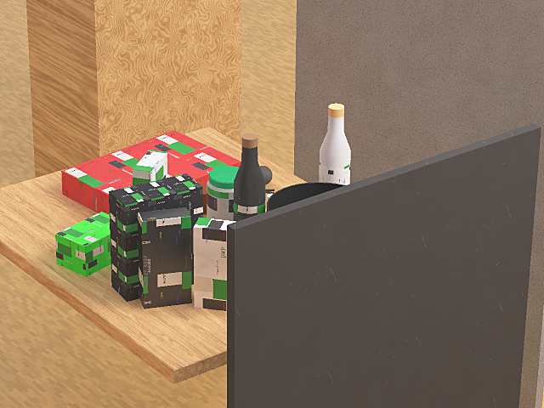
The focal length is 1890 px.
distance camera the box at (165, 257)
(in m) Round it.
roughly 3.3 metres

What distance separates pixel (269, 54) from the camera (m)? Round it.
roughly 6.2 metres

Please report the distance between the lens and pixel (184, 223). (in m) Round it.
roughly 3.3 metres

